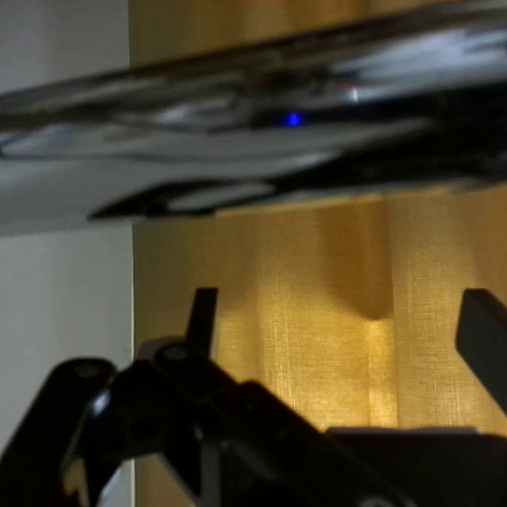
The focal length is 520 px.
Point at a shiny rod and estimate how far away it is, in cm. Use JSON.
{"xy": [210, 134], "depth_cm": 7.7}
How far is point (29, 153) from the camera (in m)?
0.086
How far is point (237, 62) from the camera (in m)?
0.077
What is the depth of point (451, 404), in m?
0.717
